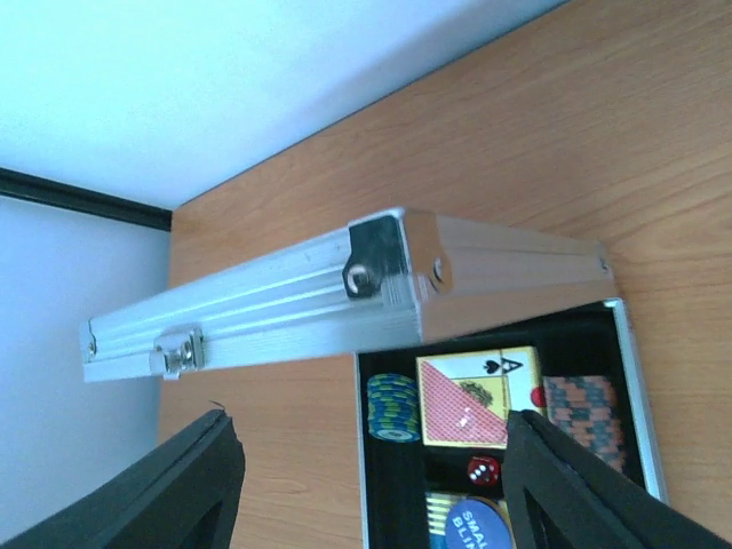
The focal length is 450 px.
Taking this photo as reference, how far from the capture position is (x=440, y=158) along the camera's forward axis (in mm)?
390

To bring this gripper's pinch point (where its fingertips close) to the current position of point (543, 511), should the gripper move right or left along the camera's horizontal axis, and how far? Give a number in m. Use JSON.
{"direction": "right", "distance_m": 0.029}

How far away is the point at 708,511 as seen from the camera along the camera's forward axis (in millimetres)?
240

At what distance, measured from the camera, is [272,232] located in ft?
1.753

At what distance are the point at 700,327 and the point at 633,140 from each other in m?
0.125

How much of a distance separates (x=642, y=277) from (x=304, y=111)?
1.163 ft

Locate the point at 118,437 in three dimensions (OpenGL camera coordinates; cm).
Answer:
(-36.4, -24.0, -65.0)

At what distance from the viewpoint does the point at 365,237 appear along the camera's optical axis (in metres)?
0.107

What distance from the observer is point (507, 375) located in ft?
0.970

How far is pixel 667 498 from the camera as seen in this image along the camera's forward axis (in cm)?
24.7

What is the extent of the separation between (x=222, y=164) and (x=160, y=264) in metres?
0.259

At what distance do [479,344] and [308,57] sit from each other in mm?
282

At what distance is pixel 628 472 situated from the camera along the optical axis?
0.239 meters

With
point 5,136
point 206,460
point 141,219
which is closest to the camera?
point 206,460

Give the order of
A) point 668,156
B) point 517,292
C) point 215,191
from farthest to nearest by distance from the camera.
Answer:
1. point 215,191
2. point 668,156
3. point 517,292

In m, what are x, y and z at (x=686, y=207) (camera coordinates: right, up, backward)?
(0.192, 0.040, -0.266)

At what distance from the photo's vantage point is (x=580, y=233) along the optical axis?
11.96 inches

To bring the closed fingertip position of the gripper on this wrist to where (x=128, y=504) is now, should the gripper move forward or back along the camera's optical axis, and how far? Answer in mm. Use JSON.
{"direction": "back", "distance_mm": 33}

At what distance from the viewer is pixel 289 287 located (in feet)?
0.403

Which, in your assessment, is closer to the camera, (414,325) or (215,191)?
(414,325)

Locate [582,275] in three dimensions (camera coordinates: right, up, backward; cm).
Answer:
(10.4, -0.1, -21.5)

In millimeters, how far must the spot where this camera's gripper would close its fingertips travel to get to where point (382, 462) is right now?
290

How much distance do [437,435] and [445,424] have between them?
10mm

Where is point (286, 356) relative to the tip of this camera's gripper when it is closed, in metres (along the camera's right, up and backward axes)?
(-0.023, 0.011, -0.029)

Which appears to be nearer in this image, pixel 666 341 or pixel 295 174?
pixel 666 341

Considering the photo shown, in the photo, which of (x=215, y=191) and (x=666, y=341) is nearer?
(x=666, y=341)
